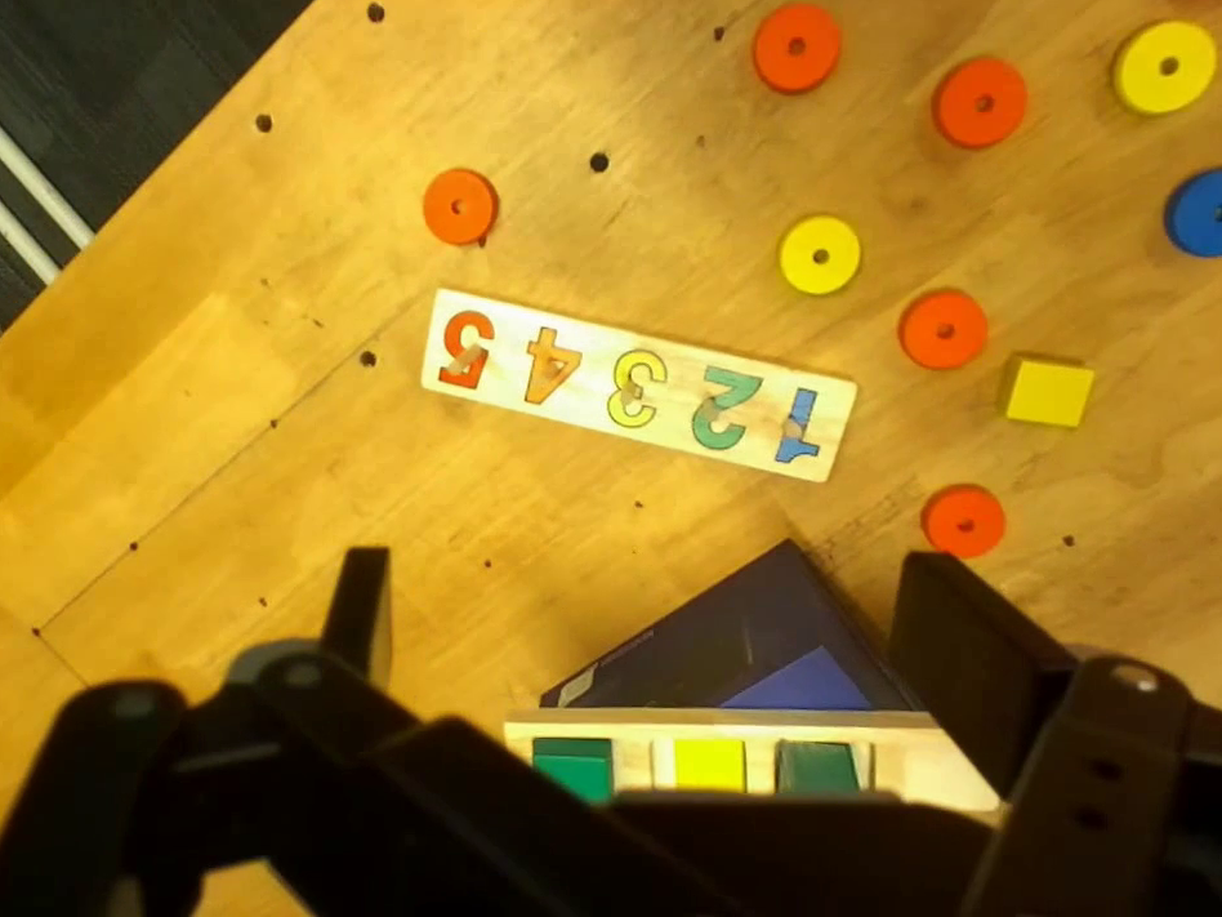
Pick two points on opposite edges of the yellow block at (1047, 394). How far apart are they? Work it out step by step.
True size ≈ 2.9 cm
Edges: (1044, 423), (1052, 362)
Size in the image = sqrt((1052 - 1044)^2 + (423 - 362)^2) = 62 px
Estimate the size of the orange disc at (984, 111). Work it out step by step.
True size ≈ 3.8 cm
Edges: (961, 65), (999, 141)
Size in the image = sqrt((999 - 961)^2 + (141 - 65)^2) = 85 px
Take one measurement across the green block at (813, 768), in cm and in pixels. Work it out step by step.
True size ≈ 3.0 cm
Edges: (776, 768), (855, 768)
Size in the image = 855 - 776 = 79 px
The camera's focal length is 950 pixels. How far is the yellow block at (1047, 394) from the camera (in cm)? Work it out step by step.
Distance from the camera = focal length * true size / size in the image = 950 * 2.9 / 62 = 44.4 cm
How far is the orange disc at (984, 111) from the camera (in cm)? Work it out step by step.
Distance from the camera = focal length * true size / size in the image = 950 * 3.8 / 85 = 42.5 cm
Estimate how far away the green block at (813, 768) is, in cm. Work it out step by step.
Distance from the camera = focal length * true size / size in the image = 950 * 3.0 / 79 = 36.1 cm
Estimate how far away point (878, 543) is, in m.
0.493
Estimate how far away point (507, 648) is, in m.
0.551
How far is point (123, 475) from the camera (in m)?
0.567
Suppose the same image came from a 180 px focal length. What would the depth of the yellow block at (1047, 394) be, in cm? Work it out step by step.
Distance from the camera = focal length * true size / size in the image = 180 * 2.9 / 62 = 8.4 cm
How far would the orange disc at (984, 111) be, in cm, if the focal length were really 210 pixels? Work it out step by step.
Distance from the camera = focal length * true size / size in the image = 210 * 3.8 / 85 = 9.4 cm
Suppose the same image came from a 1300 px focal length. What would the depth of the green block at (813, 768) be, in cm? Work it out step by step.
Distance from the camera = focal length * true size / size in the image = 1300 * 3.0 / 79 = 49.4 cm
